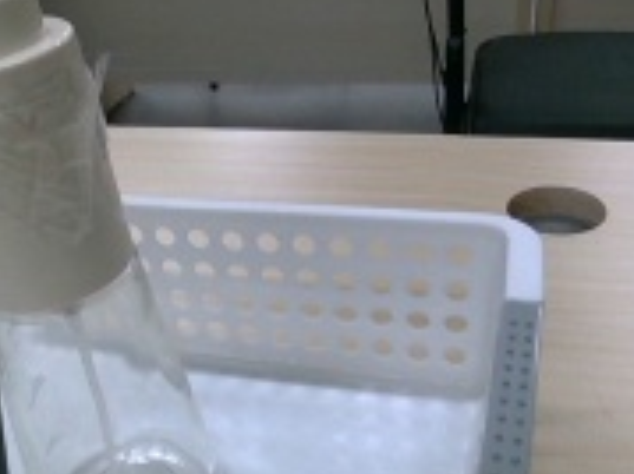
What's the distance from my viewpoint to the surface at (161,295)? 0.316 meters
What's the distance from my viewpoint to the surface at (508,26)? 1.545 meters
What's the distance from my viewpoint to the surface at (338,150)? 0.492 meters
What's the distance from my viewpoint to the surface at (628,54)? 1.174 meters
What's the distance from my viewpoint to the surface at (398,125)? 1.630 meters
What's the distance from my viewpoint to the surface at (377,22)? 1.597 meters
